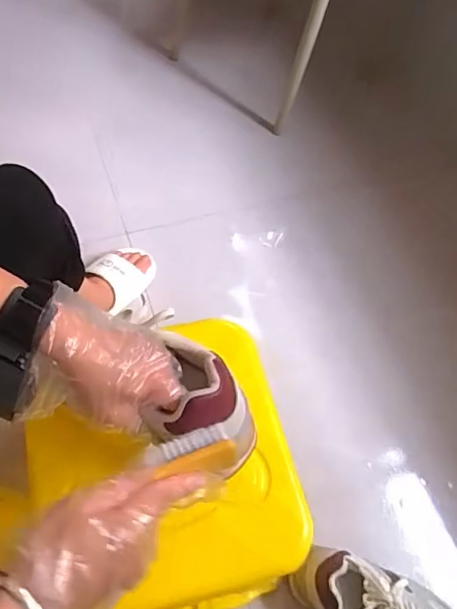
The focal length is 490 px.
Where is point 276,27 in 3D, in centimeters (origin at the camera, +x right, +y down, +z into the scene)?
(11.2, -66.5, 113.9)

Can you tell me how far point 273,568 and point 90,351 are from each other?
278 millimetres

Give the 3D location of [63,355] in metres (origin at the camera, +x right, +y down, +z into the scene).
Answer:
(-0.116, 0.035, 0.337)

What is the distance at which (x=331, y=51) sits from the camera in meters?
1.29

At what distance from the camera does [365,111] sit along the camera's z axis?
1424 mm

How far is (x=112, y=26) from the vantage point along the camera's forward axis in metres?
1.25

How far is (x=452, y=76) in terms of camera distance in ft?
4.24

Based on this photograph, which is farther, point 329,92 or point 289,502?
point 329,92

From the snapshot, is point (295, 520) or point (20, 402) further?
point (295, 520)

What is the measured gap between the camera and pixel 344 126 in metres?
1.49

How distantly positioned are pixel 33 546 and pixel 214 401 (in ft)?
0.52

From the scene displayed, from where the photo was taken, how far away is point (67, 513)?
30.6cm

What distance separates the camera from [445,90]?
4.452 feet

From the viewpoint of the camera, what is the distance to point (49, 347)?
33.7 cm

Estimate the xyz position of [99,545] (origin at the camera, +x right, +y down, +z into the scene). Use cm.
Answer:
(-8.0, 14.5, 30.5)

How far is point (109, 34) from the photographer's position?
4.093ft

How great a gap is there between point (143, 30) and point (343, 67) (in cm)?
55.7

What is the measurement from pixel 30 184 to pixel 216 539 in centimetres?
39.8

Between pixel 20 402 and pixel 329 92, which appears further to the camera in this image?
pixel 329 92

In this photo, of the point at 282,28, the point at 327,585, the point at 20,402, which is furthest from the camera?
the point at 282,28

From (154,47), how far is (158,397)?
3.748ft

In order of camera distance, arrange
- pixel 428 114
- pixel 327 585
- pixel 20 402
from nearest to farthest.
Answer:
pixel 20 402 → pixel 327 585 → pixel 428 114

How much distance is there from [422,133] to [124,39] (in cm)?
87.4
